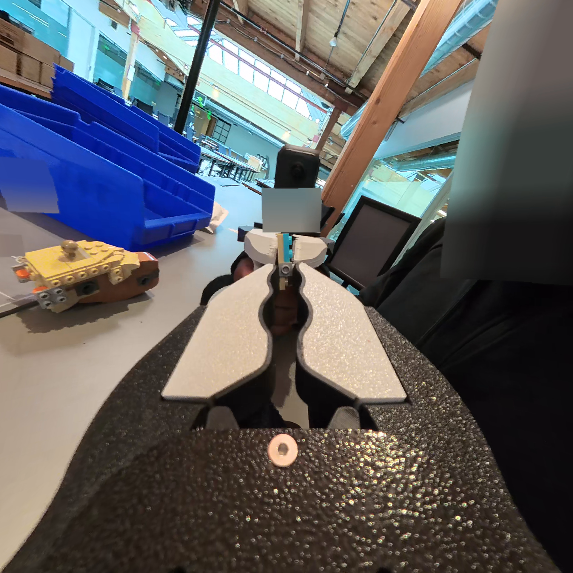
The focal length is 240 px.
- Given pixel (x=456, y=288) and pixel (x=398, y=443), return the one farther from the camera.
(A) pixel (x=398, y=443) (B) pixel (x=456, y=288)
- B
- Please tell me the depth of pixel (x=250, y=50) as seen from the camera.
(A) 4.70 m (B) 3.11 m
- A
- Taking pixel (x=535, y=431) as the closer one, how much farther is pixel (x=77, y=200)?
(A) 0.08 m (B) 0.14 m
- B
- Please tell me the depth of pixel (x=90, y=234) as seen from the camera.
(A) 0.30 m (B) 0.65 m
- A
